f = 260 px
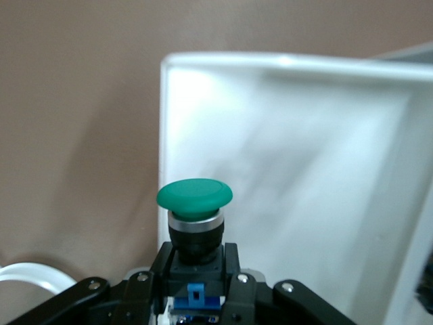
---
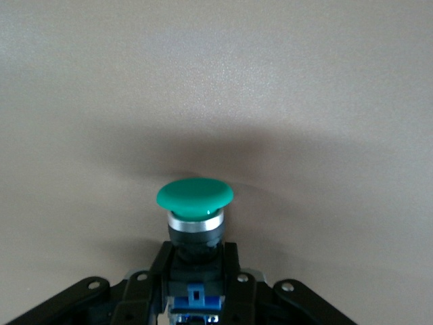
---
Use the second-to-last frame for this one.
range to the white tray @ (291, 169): 277 mm
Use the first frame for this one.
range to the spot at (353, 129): 263 mm
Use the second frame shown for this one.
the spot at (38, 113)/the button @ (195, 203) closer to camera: the button @ (195, 203)
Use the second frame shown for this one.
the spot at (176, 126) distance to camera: 153 mm
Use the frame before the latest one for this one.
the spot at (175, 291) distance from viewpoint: 127 mm
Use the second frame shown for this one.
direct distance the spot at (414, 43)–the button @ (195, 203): 139 mm
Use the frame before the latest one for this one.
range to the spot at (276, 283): 113 mm
